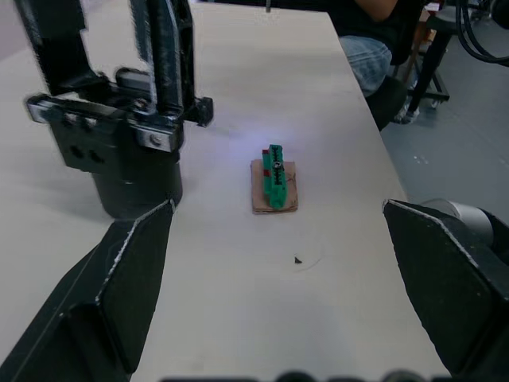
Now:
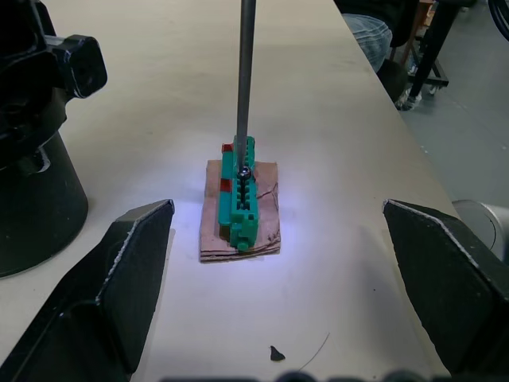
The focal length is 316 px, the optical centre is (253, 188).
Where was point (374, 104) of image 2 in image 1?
[362, 124]
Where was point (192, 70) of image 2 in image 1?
[232, 97]
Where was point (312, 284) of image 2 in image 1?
[316, 227]
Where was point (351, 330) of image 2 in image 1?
[336, 249]
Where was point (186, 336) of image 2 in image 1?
[249, 248]
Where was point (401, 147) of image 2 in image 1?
[376, 154]
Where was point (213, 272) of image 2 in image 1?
[260, 220]
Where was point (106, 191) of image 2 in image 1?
[192, 176]
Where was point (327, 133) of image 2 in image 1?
[327, 143]
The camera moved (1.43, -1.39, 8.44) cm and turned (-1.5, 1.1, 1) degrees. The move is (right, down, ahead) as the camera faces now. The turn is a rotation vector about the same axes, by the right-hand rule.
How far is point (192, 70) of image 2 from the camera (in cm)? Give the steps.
Same point in image 1: (232, 97)
Lens distortion: small
With the camera's turn undone = (232, 97) rotated by (1.5, -1.1, -1) degrees = (224, 88)
Shift in x = 224 − 192 = 32 px
Pixels from centre = 224 − 253 = -29 px
Depth = (focal length × move right − pixels from centre × move ahead) / shift = (316 × 1.43 − (-29) × 8.44) / 32 = (451.88 − (-244.76)) / 32 = 696.64 / 32 = 21.8 cm
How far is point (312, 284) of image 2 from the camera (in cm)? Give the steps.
Same point in image 1: (316, 227)
Lens distortion: small
With the camera's turn undone = (316, 227) rotated by (1.5, -1.1, -1) degrees = (310, 217)
Shift in y = 217 − 284 = -67 px
Pixels from centre = 217 − 188 = 29 px
Depth = (focal length × move down − pixels from centre × move ahead) / shift = (316 × (-1.39) − 29 × 8.44) / (-67) = (-439.24 − 244.76) / (-67) = -684 / (-67) = 10.2 cm
